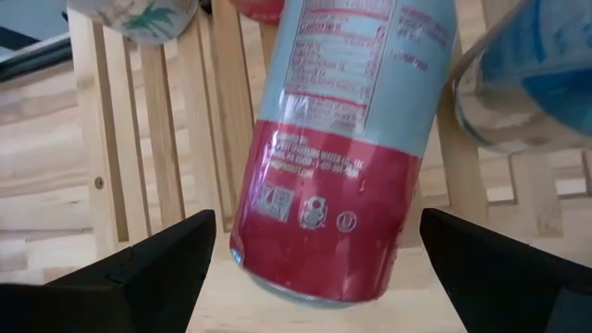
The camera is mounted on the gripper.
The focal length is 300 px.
- From where this photo was taken, how far away is the spot at (564, 93)?
- 0.063 m
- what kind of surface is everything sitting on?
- a light wooden slatted rack or tray over a pale wood-look surface.
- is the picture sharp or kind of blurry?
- it's a bit soft and blurry, so the small print is hard to read.
- What depth does the camera see the spot at (347, 139) at?
- 0.083 m
- Looking at this photo, what's the depth of the spot at (442, 100)?
- 0.136 m
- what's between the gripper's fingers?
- a red and light blue can
